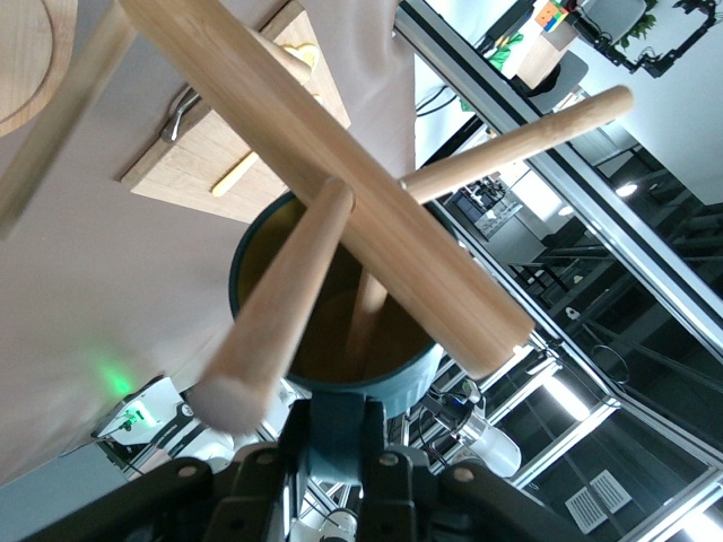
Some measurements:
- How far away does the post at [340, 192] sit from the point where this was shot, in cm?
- The distance between the lens and the post at [340, 192] is 11.6 cm.
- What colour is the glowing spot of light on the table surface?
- Green
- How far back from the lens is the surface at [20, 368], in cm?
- Along the camera's viewing axis, the surface at [20, 368] is 56.3 cm out.
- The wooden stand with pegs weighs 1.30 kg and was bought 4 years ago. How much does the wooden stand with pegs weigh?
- The wooden stand with pegs weighs 1.30 kg.
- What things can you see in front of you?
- I can see a wooden stand with pegs, a round cup, a wooden board with utensils, a metal frame and ceiling lights.
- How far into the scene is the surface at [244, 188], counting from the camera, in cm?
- In this image, the depth of the surface at [244, 188] is roughly 61.7 cm.
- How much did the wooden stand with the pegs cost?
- I can't tell its price from the photo.
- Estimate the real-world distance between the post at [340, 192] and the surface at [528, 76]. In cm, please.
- Measured point to point, the post at [340, 192] and the surface at [528, 76] are 185.6 cm apart.
